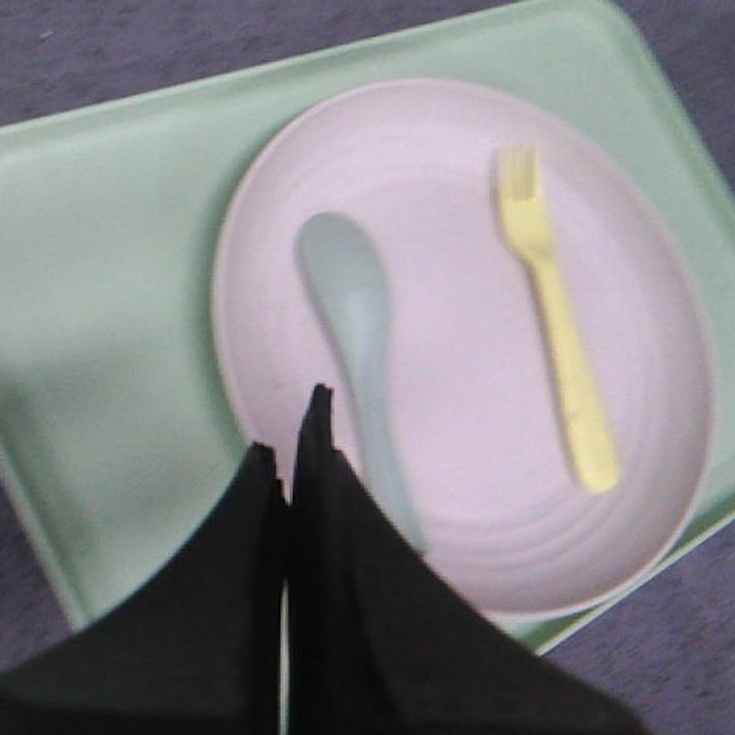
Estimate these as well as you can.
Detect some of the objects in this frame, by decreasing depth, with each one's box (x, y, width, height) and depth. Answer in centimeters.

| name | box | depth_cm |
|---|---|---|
| yellow fork | [498, 146, 123, 347] | 35.6 |
| pink plate | [213, 79, 500, 539] | 31.7 |
| gray spoon | [297, 213, 130, 340] | 30.2 |

